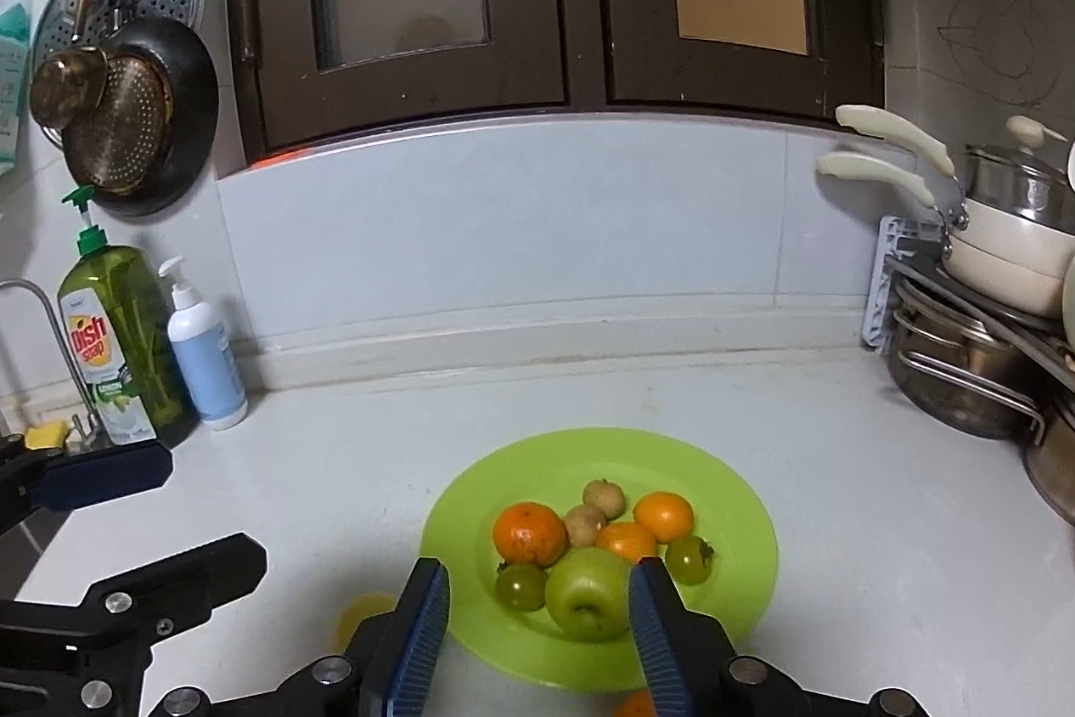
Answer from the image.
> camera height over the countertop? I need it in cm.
It's 25.2 centimetres up.
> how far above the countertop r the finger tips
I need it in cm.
The tips are 14.9 centimetres up.
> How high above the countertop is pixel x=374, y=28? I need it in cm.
It's 38.1 centimetres up.
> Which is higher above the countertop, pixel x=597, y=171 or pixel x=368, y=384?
Pixel x=597, y=171 is higher.
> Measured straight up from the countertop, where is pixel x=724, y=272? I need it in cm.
It's 8.7 centimetres up.
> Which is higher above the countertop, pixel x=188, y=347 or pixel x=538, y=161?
Pixel x=538, y=161 is higher.
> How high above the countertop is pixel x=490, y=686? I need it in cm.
It's 0.0 centimetres up.
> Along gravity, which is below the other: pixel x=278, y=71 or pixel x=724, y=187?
It's pixel x=724, y=187.
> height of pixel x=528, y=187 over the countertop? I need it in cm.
Its height is 18.2 centimetres.
